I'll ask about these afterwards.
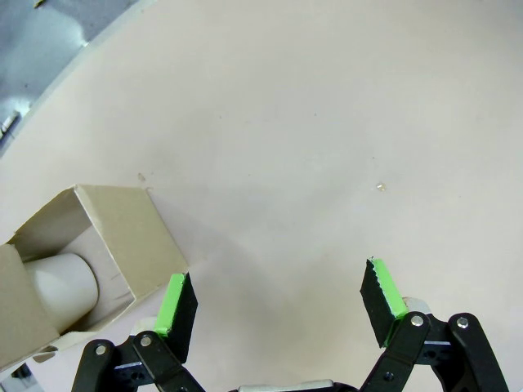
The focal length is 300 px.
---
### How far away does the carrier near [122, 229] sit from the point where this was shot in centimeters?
18.9

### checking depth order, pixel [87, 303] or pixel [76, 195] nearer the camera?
pixel [76, 195]

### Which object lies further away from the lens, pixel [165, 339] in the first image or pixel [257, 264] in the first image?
pixel [257, 264] in the first image

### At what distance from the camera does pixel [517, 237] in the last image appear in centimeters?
20.4

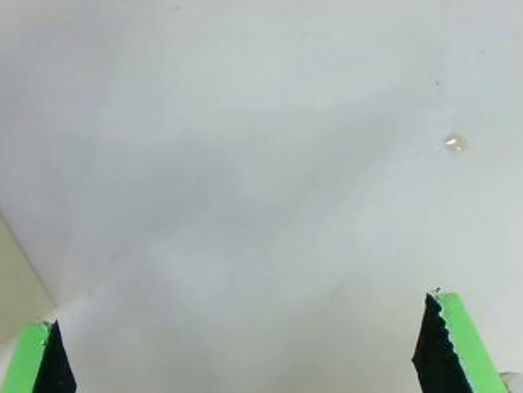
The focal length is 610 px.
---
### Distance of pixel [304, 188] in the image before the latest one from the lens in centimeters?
23.6

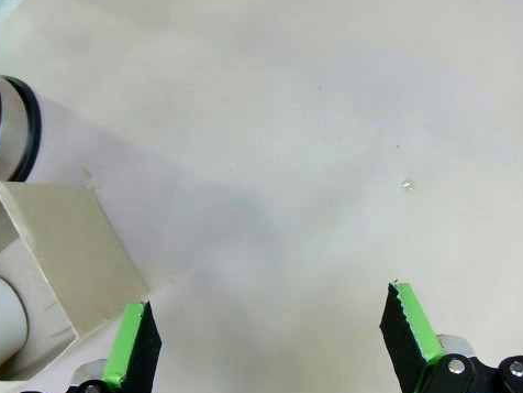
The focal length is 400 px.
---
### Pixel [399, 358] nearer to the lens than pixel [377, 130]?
yes

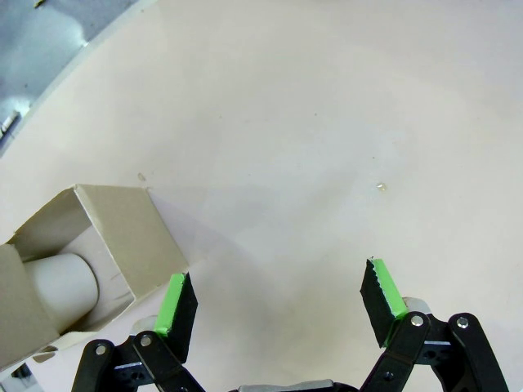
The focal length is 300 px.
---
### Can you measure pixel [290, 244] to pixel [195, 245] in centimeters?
8.0

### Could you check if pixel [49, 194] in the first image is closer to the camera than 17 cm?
no

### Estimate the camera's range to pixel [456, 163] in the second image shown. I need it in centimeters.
23.4

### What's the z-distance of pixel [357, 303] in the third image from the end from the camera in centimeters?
23.5

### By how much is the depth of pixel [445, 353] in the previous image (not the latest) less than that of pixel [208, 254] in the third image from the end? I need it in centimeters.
14.4

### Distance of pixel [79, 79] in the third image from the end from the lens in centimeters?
24.2

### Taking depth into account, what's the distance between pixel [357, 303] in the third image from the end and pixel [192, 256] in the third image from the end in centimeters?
6.7

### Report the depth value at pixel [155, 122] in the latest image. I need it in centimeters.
25.8

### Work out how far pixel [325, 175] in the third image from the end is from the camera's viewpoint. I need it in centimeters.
23.7

